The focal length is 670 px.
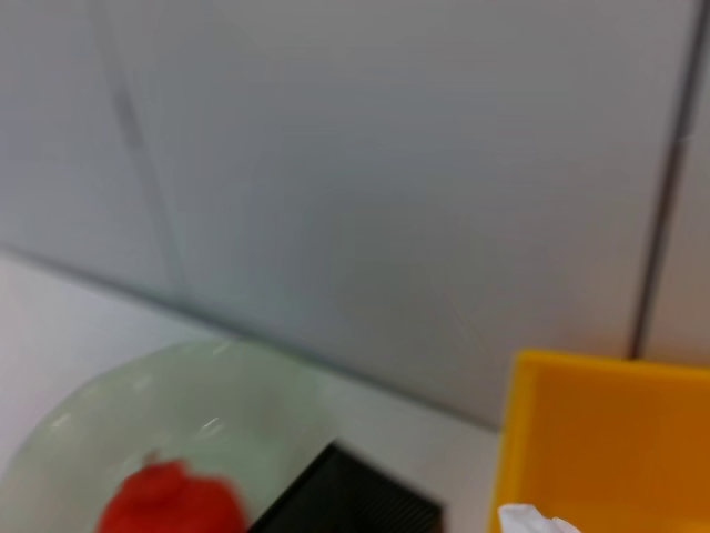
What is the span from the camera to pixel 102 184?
604mm

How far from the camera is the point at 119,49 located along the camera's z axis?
0.49 metres

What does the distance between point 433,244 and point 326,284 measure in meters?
0.11

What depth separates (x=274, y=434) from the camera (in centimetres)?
48.7

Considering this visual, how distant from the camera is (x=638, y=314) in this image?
380mm

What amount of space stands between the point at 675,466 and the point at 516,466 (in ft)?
0.38

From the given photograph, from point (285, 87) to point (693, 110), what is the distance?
23.5 centimetres

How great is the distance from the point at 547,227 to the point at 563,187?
27 millimetres

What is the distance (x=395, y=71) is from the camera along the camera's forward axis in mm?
378

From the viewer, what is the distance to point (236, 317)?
1.972 feet

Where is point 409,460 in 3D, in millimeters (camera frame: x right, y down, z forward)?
(33, 135, 473)

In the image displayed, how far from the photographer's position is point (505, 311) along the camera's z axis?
1.403 feet

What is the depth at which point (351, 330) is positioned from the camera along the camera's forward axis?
20.53 inches

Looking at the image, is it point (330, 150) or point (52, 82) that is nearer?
point (330, 150)

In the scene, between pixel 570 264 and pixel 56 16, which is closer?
pixel 570 264

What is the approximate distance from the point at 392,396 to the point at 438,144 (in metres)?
0.22

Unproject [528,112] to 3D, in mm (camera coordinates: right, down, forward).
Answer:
(86, -80, 349)

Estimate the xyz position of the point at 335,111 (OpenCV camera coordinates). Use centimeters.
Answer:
(-1.7, -9.7, 41.5)

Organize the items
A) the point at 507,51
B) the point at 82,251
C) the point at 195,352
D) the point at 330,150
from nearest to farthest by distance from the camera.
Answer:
the point at 507,51
the point at 330,150
the point at 195,352
the point at 82,251

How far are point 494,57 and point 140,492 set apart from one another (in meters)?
0.31

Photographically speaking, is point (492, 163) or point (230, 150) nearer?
point (492, 163)

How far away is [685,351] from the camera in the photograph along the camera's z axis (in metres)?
0.38

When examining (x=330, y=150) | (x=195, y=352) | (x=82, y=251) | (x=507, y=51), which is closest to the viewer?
(x=507, y=51)
